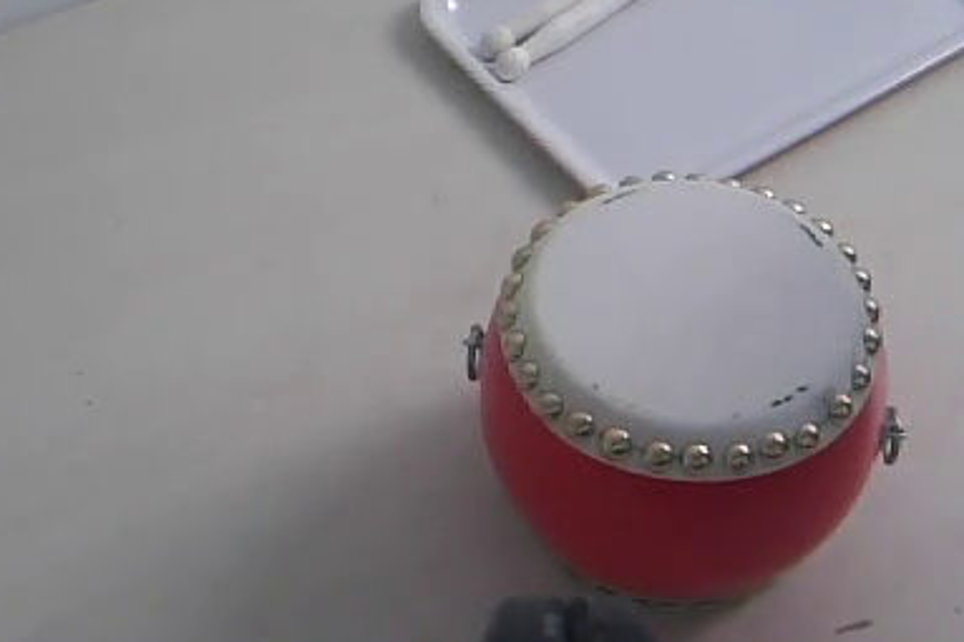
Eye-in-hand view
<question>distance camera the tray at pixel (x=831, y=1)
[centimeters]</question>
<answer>63.3 cm</answer>
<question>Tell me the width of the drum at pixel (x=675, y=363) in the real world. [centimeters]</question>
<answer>13.0 cm</answer>
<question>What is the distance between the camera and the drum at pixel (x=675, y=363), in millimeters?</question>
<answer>373 mm</answer>
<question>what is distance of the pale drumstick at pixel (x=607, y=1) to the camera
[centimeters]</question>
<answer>62.2 cm</answer>
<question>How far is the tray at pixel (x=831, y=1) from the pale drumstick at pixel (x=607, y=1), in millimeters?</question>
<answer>115 mm</answer>
